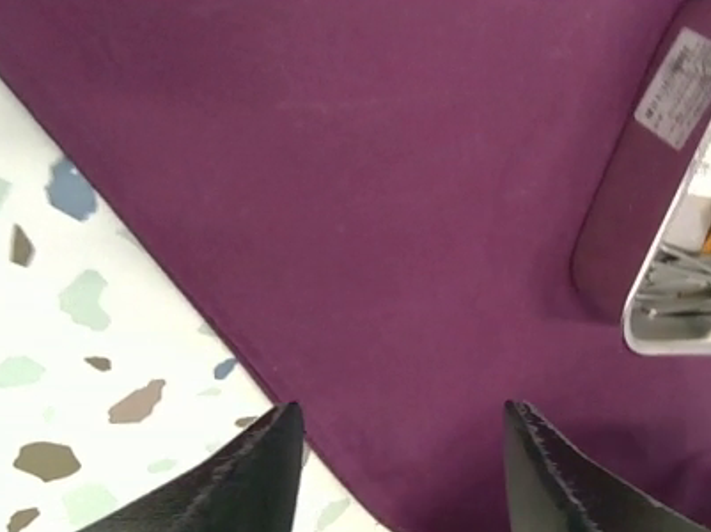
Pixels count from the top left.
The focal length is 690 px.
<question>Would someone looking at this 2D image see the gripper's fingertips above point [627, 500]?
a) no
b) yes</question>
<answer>b) yes</answer>
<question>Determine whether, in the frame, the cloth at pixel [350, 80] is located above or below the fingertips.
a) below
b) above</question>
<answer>b) above</answer>
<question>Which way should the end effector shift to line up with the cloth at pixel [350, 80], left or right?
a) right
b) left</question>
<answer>b) left</answer>
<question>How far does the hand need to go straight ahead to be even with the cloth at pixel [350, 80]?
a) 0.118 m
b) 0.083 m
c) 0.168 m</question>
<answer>a) 0.118 m</answer>
